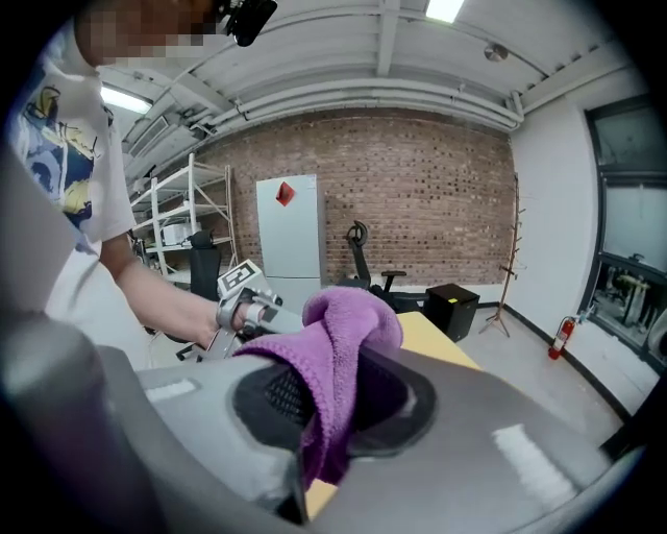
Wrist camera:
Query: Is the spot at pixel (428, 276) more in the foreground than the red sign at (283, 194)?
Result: no
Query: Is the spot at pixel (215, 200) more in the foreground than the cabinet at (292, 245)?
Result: no
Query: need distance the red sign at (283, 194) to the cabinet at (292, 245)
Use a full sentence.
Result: The vector from the red sign at (283, 194) to the cabinet at (292, 245) has a length of 40.0 cm.
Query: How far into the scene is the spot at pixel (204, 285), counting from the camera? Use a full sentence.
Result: The spot at pixel (204, 285) is at a depth of 111.1 cm.
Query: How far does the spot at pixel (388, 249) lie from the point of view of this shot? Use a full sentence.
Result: The spot at pixel (388, 249) sits 172.7 cm from the camera.
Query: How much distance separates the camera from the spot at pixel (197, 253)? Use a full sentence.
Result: In camera coordinates, the spot at pixel (197, 253) has a depth of 114.9 cm.
